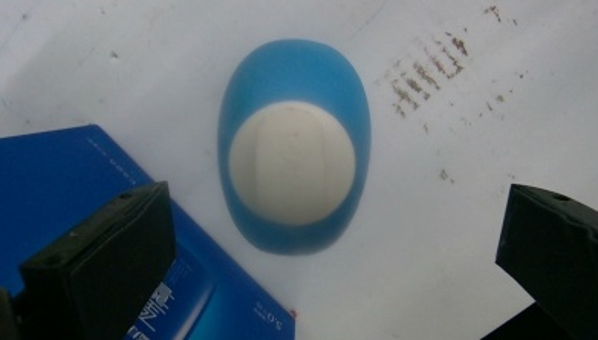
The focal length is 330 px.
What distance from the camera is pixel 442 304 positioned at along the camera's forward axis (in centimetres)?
31.4

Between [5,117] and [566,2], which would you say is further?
[5,117]

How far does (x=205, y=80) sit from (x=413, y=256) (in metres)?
0.236

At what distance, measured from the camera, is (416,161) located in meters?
0.279

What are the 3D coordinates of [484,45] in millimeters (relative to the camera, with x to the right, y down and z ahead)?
(145, -97, 256)

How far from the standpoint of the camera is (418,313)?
1.037 feet

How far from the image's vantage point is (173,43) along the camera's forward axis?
25.6 centimetres

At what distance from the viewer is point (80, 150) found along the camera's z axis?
23.1cm

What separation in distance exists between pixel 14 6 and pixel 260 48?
186 millimetres

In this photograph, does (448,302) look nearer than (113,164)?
No

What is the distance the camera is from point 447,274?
0.306 meters

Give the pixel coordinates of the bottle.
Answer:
(294, 175)

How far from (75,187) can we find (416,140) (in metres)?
0.248

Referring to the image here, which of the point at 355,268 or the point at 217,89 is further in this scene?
the point at 355,268

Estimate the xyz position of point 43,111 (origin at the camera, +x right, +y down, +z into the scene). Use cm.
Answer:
(-20.7, -4.8, 26.8)

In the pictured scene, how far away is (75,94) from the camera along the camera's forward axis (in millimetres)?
265

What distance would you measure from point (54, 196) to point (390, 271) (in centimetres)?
26.3

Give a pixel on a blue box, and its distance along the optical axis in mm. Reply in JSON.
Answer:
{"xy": [45, 186], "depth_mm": 186}

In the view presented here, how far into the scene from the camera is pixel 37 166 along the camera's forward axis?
19.1 cm
